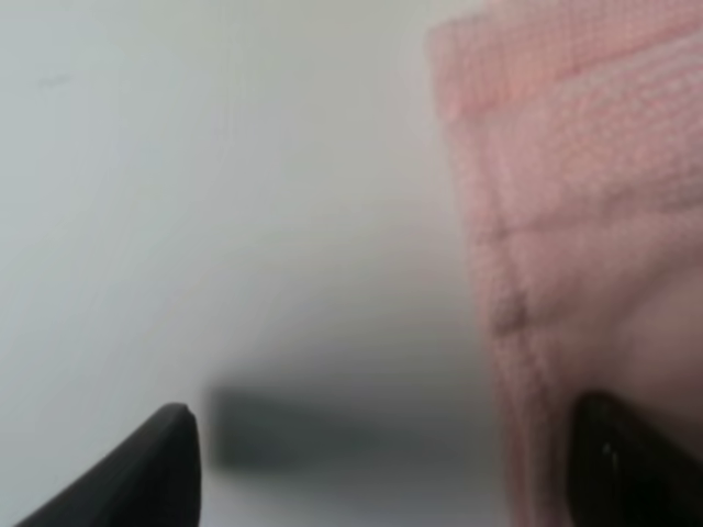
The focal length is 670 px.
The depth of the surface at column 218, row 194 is 0.105 m.
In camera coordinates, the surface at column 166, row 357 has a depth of 0.113 m.
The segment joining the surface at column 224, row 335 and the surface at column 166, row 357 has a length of 0.011 m.
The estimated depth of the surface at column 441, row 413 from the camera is 0.114 m.
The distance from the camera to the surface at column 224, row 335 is 0.112 m.
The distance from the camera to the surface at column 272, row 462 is 0.118 m.
